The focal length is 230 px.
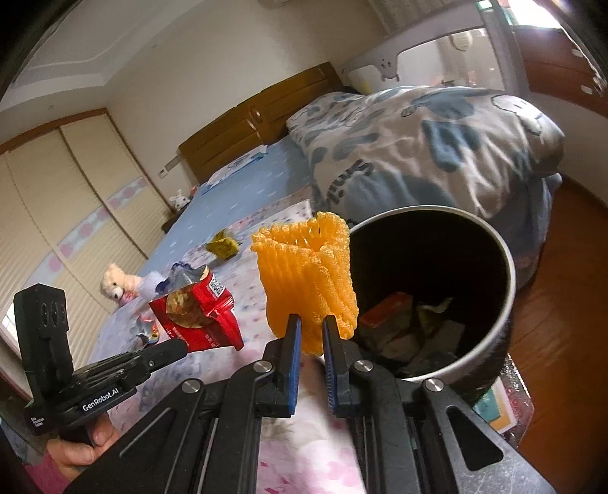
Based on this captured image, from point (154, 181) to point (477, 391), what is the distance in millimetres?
3047

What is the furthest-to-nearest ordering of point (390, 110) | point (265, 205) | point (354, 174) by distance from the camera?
point (265, 205) → point (390, 110) → point (354, 174)

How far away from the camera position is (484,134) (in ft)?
0.890

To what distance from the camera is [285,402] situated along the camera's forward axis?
63 mm

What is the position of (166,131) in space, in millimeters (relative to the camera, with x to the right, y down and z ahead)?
(-1551, -1402, 1908)

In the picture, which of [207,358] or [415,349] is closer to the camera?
[207,358]

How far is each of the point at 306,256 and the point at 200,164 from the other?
2.533m

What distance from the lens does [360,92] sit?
1.596 m

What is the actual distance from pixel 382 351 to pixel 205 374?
9.06 inches

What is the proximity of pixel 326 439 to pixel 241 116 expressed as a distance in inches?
96.08

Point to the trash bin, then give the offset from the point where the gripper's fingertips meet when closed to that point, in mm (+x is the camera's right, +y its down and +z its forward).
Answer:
(507, 289), offset (146, -15, -4)

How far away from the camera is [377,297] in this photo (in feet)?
1.012

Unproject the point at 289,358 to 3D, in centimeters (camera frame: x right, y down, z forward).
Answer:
(-0.7, 3.6, 8.2)

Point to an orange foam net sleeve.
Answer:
(308, 274)

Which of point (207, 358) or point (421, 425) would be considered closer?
point (421, 425)

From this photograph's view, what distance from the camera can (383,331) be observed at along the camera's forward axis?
29.3 centimetres

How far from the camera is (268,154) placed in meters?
1.713

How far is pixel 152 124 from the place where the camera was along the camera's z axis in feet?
5.980

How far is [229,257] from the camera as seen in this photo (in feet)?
1.388
